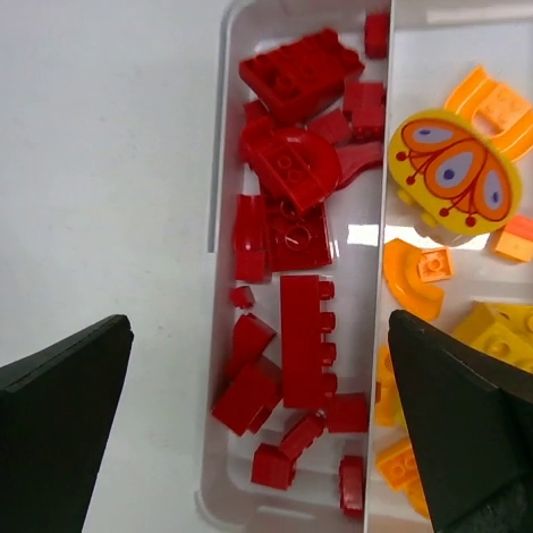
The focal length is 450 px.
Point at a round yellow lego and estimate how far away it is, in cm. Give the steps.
Location: (449, 170)
Edges: (400, 127), (503, 224)
Size in pixels = sqrt((503 - 400)^2 + (224 - 127)^2) = 141 px
True size ≈ 6.2 cm
Distance = focal length * true size / size in pixels = 450 * 6.2 / 141 = 19.8 cm
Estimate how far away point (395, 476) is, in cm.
21.6
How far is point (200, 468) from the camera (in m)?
0.22
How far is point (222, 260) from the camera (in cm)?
22.4
